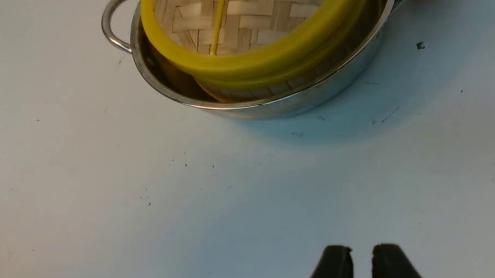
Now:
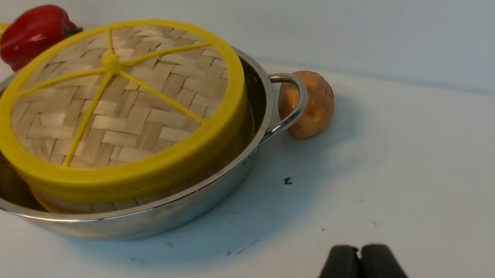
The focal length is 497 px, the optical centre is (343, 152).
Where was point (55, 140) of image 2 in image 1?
[198, 31]
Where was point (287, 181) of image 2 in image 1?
[419, 46]
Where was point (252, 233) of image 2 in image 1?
[389, 102]
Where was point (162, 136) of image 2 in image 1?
[293, 13]
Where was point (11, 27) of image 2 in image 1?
out of view
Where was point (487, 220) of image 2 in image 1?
out of view
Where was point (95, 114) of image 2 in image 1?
[228, 0]
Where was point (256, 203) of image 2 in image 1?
[390, 71]
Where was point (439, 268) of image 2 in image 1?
out of view
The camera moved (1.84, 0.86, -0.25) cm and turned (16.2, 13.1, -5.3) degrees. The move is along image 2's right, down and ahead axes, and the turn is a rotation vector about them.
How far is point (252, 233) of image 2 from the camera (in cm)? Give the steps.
Match in image 1: (389, 102)
Lens distortion: small
Corrected for the turn = (389, 102) rotated by (-16.2, -13.1, 5.3) degrees = (272, 243)
Parallax in x = 272 - 252 = 20 px
Pixels from centre = 272 - 343 = -71 px
Depth = (focal length · move right - pixels from centre · move ahead) / parallax = (497 · 1.84 - (-71) · (-0.25)) / 20 = (914.48 - 17.75) / 20 = 896.73 / 20 = 44.8 cm
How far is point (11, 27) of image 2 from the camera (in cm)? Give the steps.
Match in image 1: out of view, so can't triangulate
Depth by eye ≈ 58.1 cm
